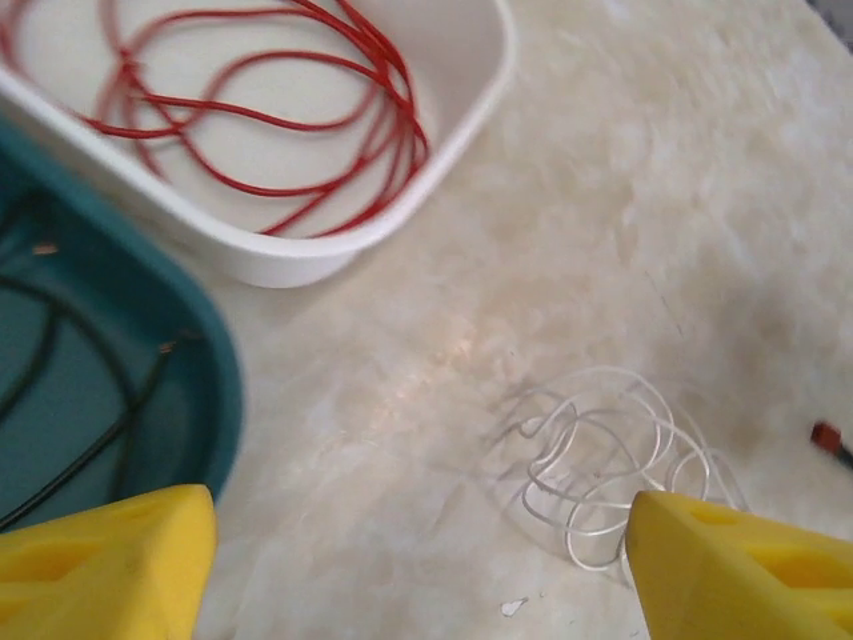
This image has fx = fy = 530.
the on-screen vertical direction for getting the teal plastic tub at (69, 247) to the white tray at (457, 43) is up
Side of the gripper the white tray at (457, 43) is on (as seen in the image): right
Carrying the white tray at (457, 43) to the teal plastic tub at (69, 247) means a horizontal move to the left in the frame.
